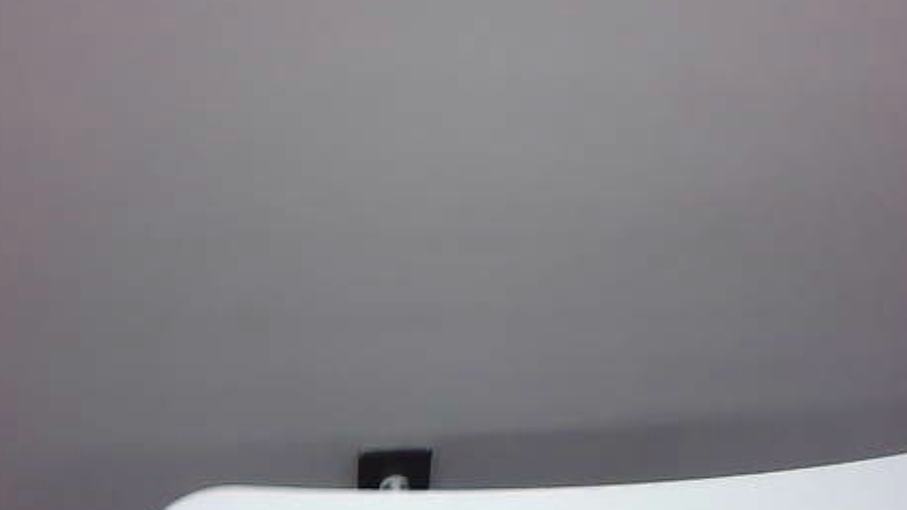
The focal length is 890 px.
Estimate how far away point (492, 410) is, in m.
1.036
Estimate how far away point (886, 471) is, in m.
0.670
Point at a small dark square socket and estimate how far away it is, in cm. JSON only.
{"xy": [394, 469], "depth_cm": 106.2}
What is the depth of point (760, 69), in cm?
82.3
